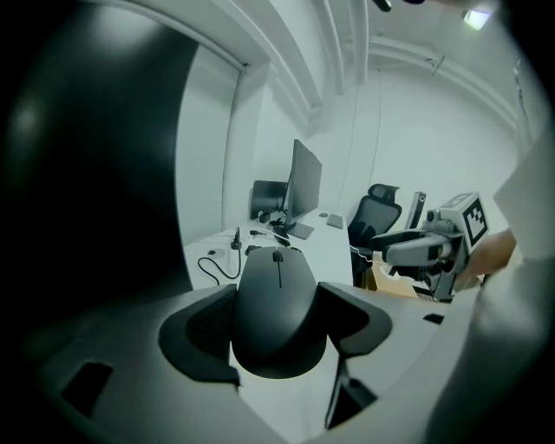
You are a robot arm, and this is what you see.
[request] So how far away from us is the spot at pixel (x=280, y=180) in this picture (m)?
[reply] 1.059 m.
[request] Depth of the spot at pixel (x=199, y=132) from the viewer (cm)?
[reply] 55.4 cm.
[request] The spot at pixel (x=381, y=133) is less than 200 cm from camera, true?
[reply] Yep.
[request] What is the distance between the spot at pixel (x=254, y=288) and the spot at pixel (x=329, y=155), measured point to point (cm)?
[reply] 173.5 cm.
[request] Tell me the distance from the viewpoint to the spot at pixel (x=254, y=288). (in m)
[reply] 0.099 m.
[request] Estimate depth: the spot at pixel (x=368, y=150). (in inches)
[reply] 49.3 in.
